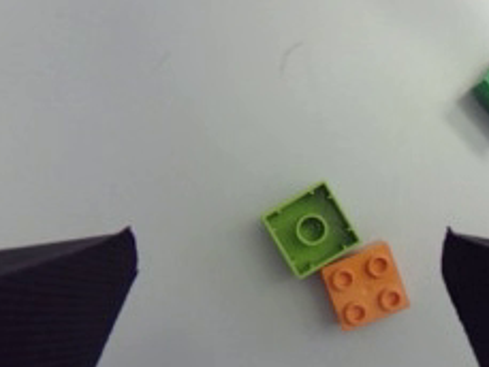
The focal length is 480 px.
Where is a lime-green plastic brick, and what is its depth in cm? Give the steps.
Location: (310, 229)
Edge pixels: (293, 202), (330, 262)
Span in pixels = √((330 - 293)² + (262 - 202)²) = 70 px
Actual span ≈ 3.0 cm
Depth = focal length · actual span / span in pixels = 480 · 3.0 / 70 = 20.6 cm
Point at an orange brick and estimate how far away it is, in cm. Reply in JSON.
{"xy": [366, 293], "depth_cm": 19.6}
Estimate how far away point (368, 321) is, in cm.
19.4
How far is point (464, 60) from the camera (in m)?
0.233
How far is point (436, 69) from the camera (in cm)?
23.2
